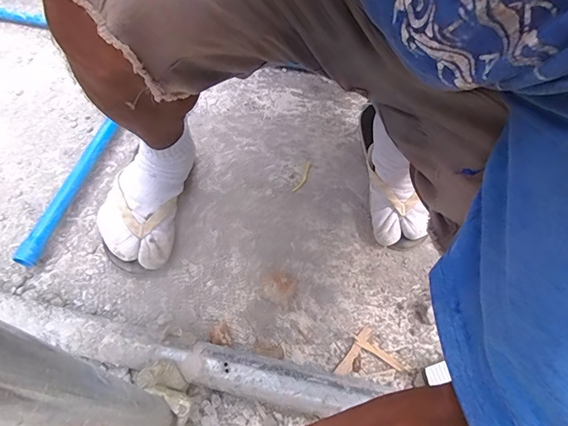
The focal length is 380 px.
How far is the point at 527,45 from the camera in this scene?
168 mm

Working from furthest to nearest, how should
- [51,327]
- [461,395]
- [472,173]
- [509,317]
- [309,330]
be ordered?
[309,330] → [51,327] → [472,173] → [461,395] → [509,317]

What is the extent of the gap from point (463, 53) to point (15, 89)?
2.682ft

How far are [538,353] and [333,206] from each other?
463 mm

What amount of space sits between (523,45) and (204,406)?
0.465 metres

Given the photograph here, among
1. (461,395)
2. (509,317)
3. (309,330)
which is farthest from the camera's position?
(309,330)

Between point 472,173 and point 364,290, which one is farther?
point 364,290

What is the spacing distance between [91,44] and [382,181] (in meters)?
0.454

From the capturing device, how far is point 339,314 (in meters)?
0.529

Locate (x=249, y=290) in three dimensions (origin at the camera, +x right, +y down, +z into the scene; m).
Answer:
(-0.050, 0.111, 0.542)

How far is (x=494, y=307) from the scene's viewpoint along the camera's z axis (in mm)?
206

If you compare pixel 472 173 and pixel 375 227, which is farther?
pixel 375 227

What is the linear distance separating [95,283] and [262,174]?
0.309m

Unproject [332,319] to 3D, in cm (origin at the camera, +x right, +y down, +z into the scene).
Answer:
(6.7, 14.8, 52.5)

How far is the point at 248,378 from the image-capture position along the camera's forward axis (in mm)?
423

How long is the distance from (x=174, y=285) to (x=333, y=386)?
25.9 cm

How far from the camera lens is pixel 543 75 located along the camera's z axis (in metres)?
0.172

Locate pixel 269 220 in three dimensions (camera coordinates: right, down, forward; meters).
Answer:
(-0.023, 0.011, 0.605)

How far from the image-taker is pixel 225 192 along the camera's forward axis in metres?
0.626

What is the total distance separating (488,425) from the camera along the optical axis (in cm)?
19.9

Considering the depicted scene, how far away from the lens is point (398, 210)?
578mm

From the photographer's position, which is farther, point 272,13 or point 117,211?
point 117,211

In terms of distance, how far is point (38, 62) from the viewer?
2.516 ft
